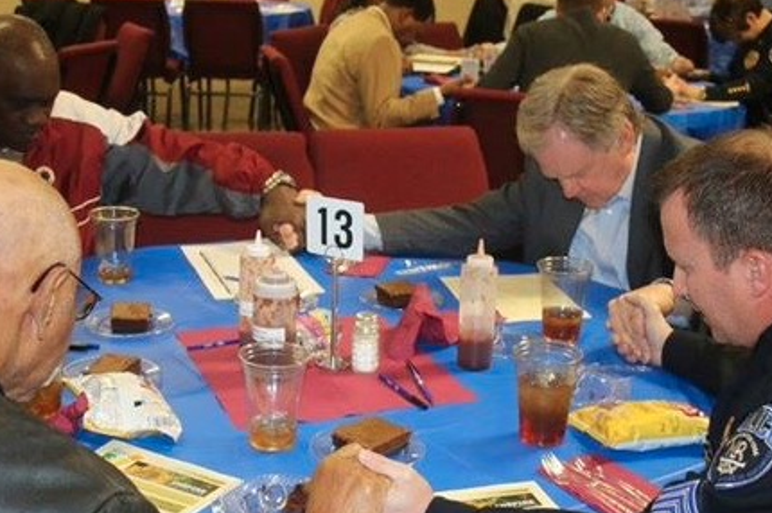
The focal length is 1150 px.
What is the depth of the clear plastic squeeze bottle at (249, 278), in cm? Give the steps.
Opposite edges: (271, 245), (241, 339)
Physical size ≈ 19.5 cm
Size in the image = √((271 - 241)² + (339 - 245)²) = 99 px
Depth = focal length × physical size / size in the image = 1150 × 19.5 / 99 = 226.5 cm
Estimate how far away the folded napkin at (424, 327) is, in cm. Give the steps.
Opposite edges: (418, 284), (418, 353)
Physical size ≈ 13.8 cm
Size in the image = 353 - 284 = 69 px
Depth = focal length × physical size / size in the image = 1150 × 13.8 / 69 = 230.0 cm
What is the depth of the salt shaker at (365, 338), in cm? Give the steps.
Opposite edges: (366, 310), (365, 373)
Physical size ≈ 12.0 cm
Size in the image = √((366 - 365)² + (373 - 310)²) = 63 px
Depth = focal length × physical size / size in the image = 1150 × 12.0 / 63 = 219.0 cm
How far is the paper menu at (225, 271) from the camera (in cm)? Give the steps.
Opposite edges: (180, 247), (322, 291)
Physical size ≈ 35.7 cm
Size in the image = √((322 - 180)² + (291 - 247)²) = 149 px
Depth = focal length × physical size / size in the image = 1150 × 35.7 / 149 = 275.5 cm
